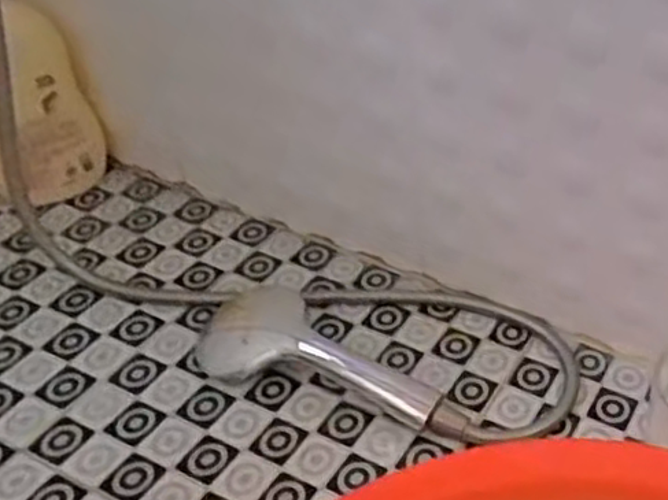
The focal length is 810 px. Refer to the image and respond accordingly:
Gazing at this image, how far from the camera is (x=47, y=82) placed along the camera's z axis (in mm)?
830

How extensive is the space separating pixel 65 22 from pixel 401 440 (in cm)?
47.7

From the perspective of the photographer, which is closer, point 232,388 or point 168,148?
point 232,388

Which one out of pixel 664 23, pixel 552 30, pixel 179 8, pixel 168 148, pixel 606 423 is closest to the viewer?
pixel 664 23

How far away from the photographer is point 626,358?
656mm

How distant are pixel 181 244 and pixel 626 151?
459 millimetres

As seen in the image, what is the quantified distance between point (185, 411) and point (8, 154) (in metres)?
0.26

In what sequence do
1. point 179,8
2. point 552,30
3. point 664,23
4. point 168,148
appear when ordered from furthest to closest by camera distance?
point 168,148 → point 179,8 → point 552,30 → point 664,23

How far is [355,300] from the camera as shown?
2.465 feet

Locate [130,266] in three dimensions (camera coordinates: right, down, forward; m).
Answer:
(-0.174, 0.013, 0.830)

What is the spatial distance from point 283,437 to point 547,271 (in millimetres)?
243

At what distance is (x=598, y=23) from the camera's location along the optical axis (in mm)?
477

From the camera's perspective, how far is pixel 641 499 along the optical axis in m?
0.45

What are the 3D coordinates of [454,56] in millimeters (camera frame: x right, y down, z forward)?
(86, -137, 568)

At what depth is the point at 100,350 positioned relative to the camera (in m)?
0.76

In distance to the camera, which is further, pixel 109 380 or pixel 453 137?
pixel 109 380

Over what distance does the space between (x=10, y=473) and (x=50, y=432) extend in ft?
0.12

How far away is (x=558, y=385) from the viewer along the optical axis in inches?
25.80

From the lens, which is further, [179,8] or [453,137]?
[179,8]

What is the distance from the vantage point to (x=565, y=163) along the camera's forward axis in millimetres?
572

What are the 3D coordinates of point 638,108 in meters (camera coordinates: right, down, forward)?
(0.200, -0.093, 0.504)

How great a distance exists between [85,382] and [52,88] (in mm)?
279

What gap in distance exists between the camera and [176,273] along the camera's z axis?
2.687ft
